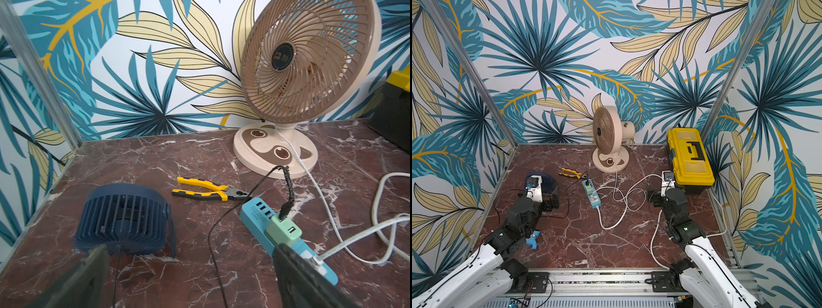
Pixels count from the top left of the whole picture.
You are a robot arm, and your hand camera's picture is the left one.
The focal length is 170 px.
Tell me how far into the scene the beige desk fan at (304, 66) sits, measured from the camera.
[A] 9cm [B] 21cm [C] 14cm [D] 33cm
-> D
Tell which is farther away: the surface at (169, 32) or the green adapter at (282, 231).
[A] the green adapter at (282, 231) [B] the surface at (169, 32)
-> B
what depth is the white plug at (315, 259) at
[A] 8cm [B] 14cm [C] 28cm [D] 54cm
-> C
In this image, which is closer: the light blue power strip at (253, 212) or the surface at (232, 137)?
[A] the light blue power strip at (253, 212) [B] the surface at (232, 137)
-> A
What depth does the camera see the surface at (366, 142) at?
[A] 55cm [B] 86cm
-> A
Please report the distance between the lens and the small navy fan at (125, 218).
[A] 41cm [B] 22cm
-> B
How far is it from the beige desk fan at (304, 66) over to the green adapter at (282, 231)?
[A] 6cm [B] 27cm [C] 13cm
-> B
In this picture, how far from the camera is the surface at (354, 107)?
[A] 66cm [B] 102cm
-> A
